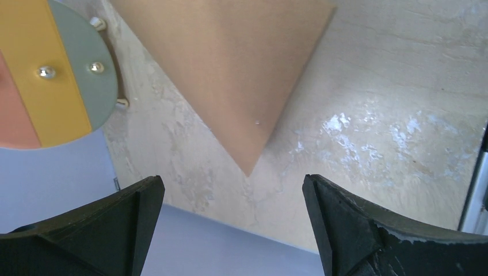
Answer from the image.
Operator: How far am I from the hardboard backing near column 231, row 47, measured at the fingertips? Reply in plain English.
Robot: 0.264 metres from the fingertips.
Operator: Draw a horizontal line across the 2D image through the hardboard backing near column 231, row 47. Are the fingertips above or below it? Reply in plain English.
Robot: In the 2D image, the fingertips are below the hardboard backing near column 231, row 47.
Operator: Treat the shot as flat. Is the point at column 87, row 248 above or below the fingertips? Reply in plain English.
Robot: In the shot, the point at column 87, row 248 is below the fingertips.
